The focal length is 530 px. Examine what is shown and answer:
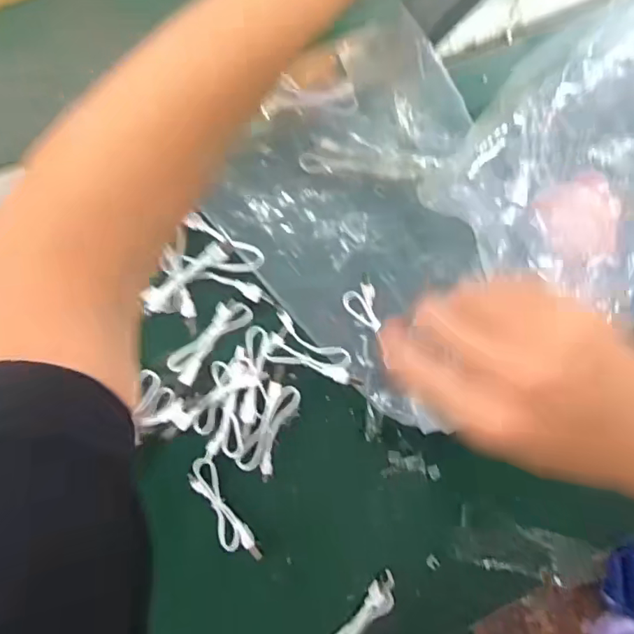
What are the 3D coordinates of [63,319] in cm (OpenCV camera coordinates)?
(-9.5, 0.1, 19.1)

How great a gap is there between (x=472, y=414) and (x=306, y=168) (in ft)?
0.686

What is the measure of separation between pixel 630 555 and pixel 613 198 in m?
0.285

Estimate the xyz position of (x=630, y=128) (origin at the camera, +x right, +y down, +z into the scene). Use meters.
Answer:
(0.229, -0.140, 0.389)

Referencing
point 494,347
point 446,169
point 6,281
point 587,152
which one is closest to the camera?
point 6,281

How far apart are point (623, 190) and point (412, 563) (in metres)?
0.318

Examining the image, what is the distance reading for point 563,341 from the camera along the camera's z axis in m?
0.225

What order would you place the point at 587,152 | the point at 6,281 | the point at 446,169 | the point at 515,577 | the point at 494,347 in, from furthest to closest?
the point at 515,577, the point at 587,152, the point at 446,169, the point at 494,347, the point at 6,281

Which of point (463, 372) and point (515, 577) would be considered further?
point (515, 577)

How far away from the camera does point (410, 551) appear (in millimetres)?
410

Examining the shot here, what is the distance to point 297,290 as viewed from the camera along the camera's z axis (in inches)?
14.54

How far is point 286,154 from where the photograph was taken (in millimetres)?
355

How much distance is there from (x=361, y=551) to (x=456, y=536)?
7.3cm

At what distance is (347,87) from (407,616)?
38.5 centimetres

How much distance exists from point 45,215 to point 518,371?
7.62 inches

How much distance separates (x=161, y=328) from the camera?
35.3 centimetres

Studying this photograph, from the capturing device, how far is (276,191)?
0.360 m

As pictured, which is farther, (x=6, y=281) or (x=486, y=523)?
(x=486, y=523)

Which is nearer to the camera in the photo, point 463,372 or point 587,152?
point 463,372

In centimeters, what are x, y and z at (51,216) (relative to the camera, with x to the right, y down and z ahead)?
(-9.7, -3.7, 18.4)

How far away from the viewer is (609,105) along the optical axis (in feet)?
1.244

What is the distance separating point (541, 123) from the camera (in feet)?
1.237

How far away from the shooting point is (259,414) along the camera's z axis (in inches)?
14.50
